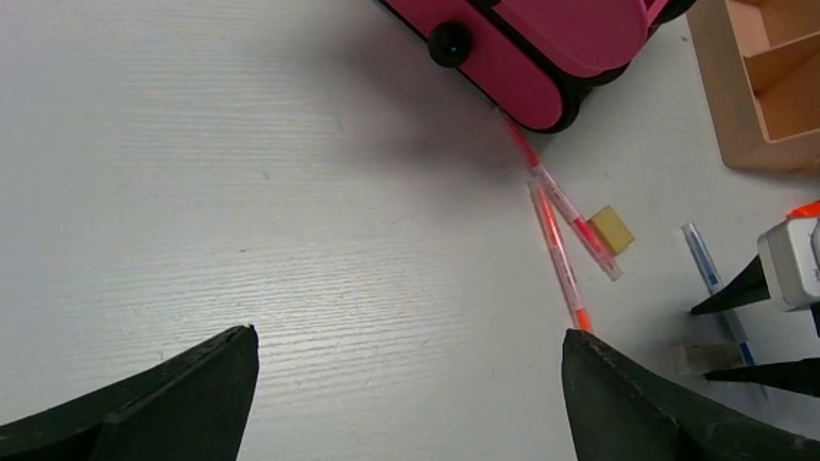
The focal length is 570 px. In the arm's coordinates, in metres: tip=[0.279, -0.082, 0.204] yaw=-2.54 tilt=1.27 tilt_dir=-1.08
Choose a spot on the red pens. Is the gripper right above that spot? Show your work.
Red pens: at (561, 250)
Spot straight below the gripper: (307, 420)
Offset right in the picture ≈ 0.167 m
Offset up in the picture ≈ 0.123 m
Picture right, in the arm's axes = (cos(yaw), sin(yaw)) = (cos(-2.54), sin(-2.54)) = (-0.824, -0.566)
Picture up, in the arm's axes = (-sin(yaw), cos(yaw)) = (0.566, -0.824)
Move = offset right × picture right + offset up × picture up = 0.167 × (-0.824, -0.566) + 0.123 × (0.566, -0.824) = (-0.068, -0.196) m
Goal = tip + move = (0.279, -0.082) + (-0.068, -0.196) = (0.211, -0.278) m
Length of the move = √((-0.068)² + (-0.196)²) = 0.207 m
Lined up (within 0.02 m)? 0.207 ≥ 0.02, so no
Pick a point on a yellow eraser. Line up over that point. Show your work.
Yellow eraser: at (611, 229)
Spot straight below the gripper: (307, 420)
Offset right in the picture ≈ 0.204 m
Offset up in the picture ≈ 0.142 m
Picture right, in the arm's axes = (cos(yaw), sin(yaw)) = (cos(-2.54), sin(-2.54)) = (-0.824, -0.566)
Picture up, in the arm's axes = (-sin(yaw), cos(yaw)) = (0.566, -0.824)
Move = offset right × picture right + offset up × picture up = 0.204 × (-0.824, -0.566) + 0.142 × (0.566, -0.824) = (-0.088, -0.232) m
Goal = tip + move = (0.279, -0.082) + (-0.088, -0.232) = (0.191, -0.314) m
Length of the move = √((-0.088)² + (-0.232)²) = 0.248 m
Lined up before the move (within 0.02 m)? 0.248 ≥ 0.02, so no
